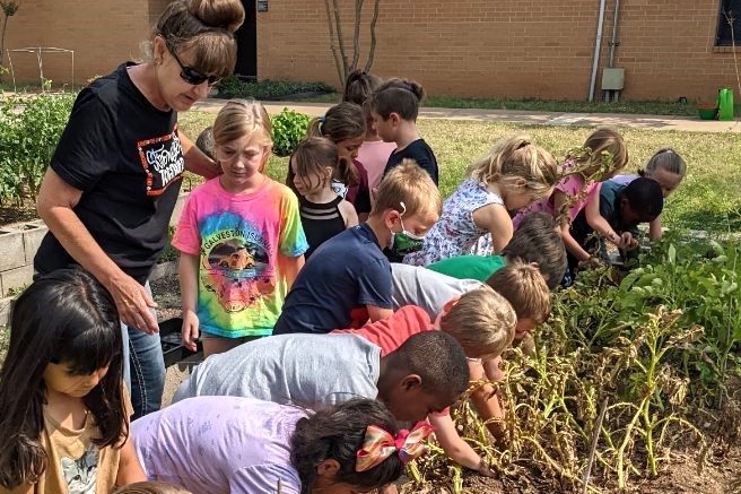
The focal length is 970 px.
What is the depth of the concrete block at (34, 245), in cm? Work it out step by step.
Opposite edges: (35, 222), (31, 276)
True span ≈ 34.1 cm
Span in pixels = sqrt((35 - 31)^2 + (276 - 222)^2) = 54 px
Depth = focal length * true span / span in pixels = 970 * 34.1 / 54 = 612.5 cm
